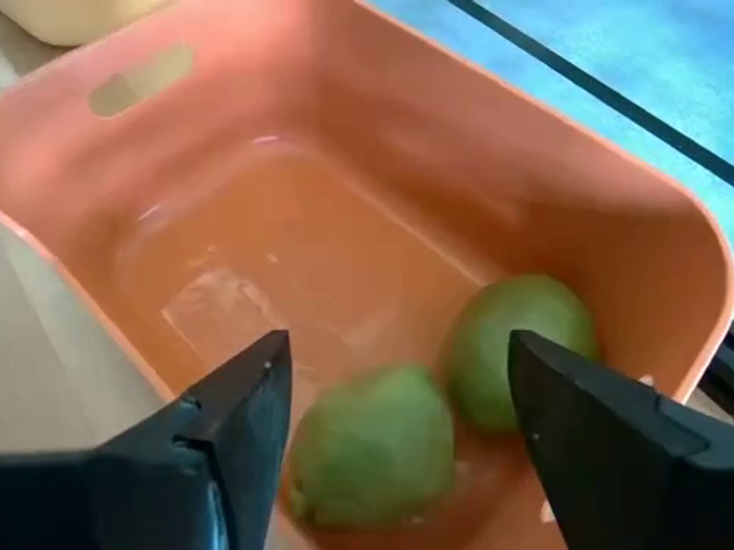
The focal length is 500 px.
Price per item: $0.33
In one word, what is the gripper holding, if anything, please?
Nothing
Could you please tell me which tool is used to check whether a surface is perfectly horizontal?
A spirit level
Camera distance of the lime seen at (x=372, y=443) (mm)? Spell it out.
One hundred forty-four millimetres.
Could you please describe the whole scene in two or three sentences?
An orange plastic bin with a cut-out handle holds two green, rounded objects that look like fruit. Two dark gripper fingers reach in from the bottom of the view. A bright blue surface with a dark line across it is visible at the top right.
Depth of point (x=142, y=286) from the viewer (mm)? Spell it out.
Two hundred six millimetres.
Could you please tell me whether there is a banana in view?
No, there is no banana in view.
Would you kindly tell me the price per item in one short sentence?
The price per item is $0.33.
